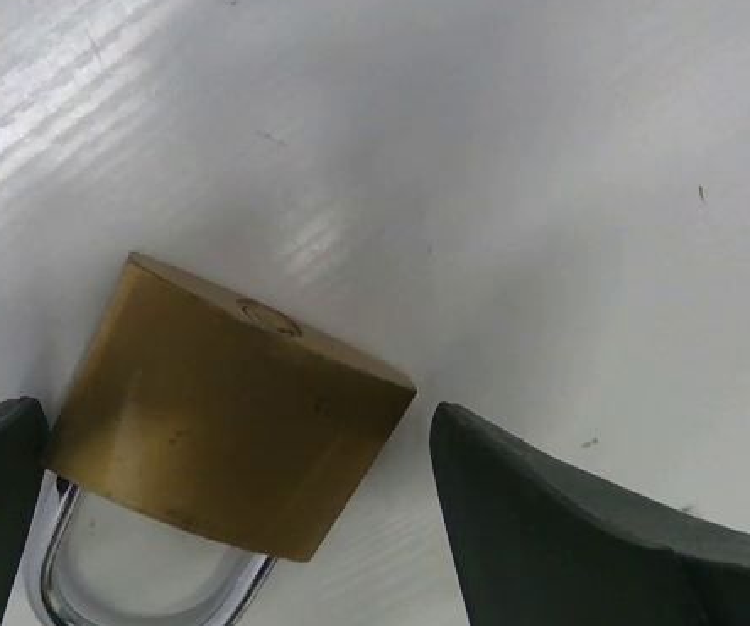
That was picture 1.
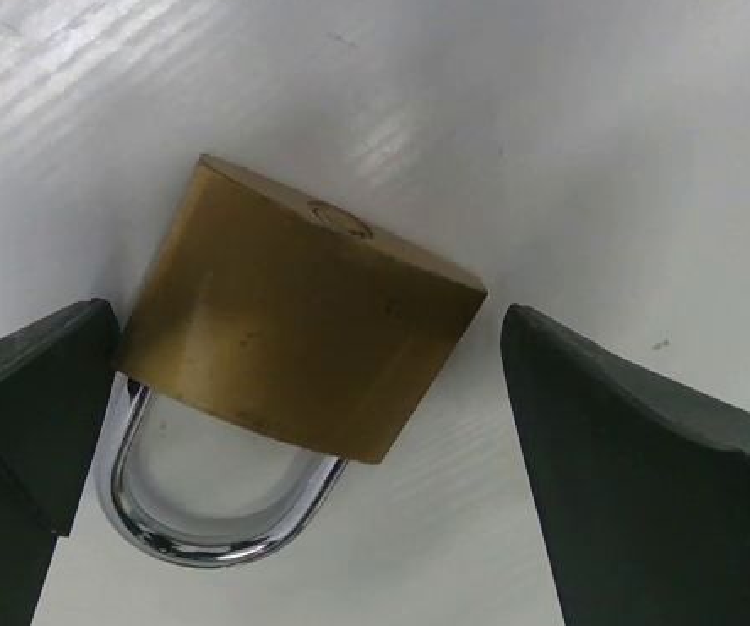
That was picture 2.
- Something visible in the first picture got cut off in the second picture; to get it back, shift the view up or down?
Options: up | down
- up
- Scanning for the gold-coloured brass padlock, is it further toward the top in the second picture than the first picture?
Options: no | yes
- yes
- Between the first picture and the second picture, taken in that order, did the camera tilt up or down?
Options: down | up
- down
